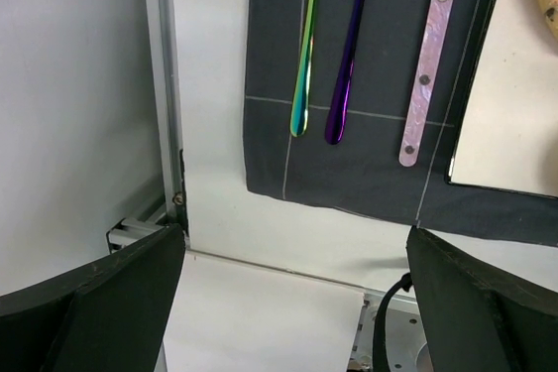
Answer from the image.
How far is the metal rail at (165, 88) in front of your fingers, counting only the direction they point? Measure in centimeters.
18.9 centimeters

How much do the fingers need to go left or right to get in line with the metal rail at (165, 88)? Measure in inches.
left: 4.5 inches

